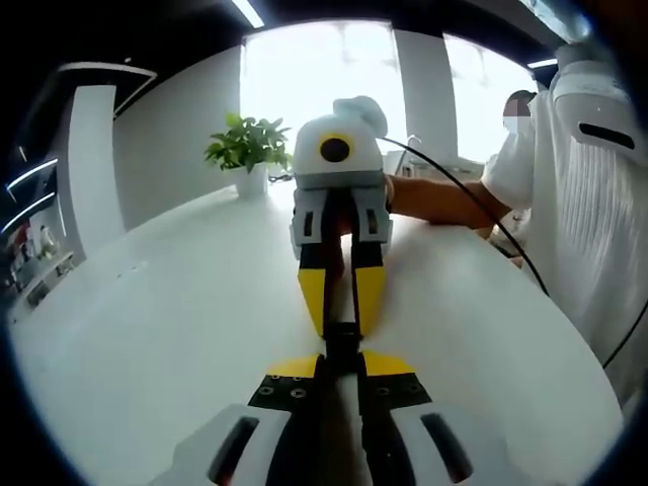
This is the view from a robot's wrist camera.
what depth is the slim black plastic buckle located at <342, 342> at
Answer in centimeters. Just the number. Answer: 13.5
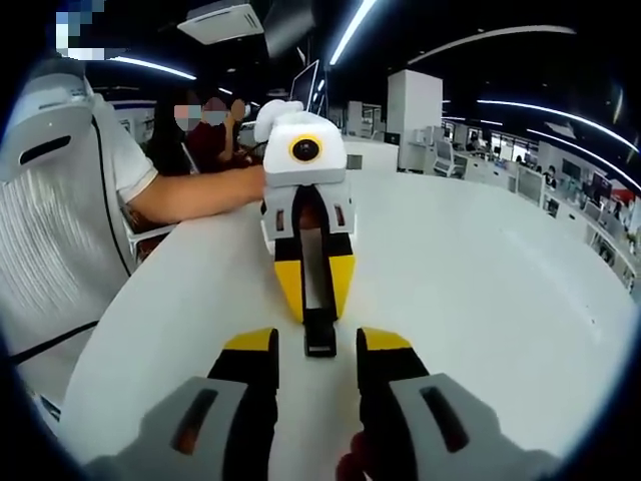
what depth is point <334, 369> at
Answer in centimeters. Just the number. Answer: 11.8
